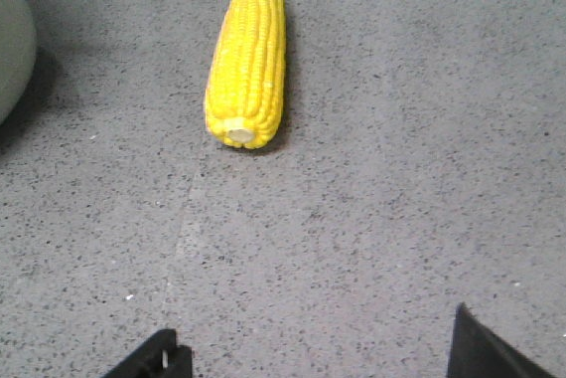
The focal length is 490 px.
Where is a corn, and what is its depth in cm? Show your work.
Position in the image: (248, 70)
Endpoints: (210, 72), (286, 75)
Size in pixels = √((286 - 210)² + (75 - 72)²) = 76 px
Physical size ≈ 5.2 cm
Depth = focal length · physical size / size in pixels = 490 · 5.2 / 76 = 33.5 cm
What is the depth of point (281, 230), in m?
0.30
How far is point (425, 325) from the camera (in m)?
0.27
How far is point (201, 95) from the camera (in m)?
0.37
